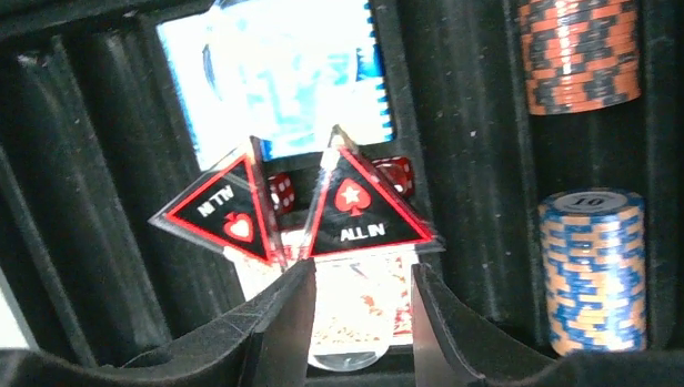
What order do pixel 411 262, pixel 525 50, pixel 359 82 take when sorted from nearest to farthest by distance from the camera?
pixel 525 50
pixel 359 82
pixel 411 262

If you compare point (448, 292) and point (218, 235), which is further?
point (218, 235)

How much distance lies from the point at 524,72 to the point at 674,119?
0.186ft

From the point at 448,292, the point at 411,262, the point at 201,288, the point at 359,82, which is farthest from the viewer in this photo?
the point at 201,288

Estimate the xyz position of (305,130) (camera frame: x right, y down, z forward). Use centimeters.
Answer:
(-1.5, -2.7, 20.6)

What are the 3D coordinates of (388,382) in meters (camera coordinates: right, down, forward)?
(0.022, 0.090, 0.225)

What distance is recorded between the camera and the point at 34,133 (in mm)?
254

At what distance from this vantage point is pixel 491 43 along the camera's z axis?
0.193 m

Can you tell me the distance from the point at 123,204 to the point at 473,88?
0.581 feet

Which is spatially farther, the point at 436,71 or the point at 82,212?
the point at 82,212

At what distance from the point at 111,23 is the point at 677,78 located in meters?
0.227

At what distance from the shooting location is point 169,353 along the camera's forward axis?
8.1 cm

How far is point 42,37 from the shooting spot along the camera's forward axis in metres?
0.222

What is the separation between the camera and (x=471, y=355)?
7.5 centimetres

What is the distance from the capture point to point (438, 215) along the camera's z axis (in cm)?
21.7

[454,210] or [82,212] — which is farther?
[82,212]

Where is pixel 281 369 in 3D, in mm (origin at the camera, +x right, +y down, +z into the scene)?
(-13, 38, 103)

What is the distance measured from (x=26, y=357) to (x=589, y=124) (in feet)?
0.696

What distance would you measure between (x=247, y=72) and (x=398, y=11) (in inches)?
2.59

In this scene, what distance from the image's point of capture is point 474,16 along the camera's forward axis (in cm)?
19.5

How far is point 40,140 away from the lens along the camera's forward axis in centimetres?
25.5

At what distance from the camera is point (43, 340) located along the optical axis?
10.23 inches

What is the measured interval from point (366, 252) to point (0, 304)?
0.262 meters
